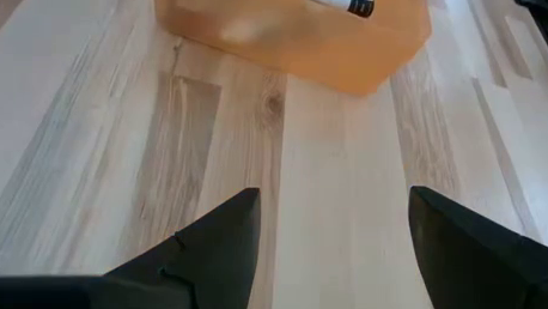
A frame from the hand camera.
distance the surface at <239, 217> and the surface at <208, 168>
Just about 14.1 cm.
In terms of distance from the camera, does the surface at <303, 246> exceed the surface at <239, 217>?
yes
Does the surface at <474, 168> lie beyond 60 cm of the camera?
no
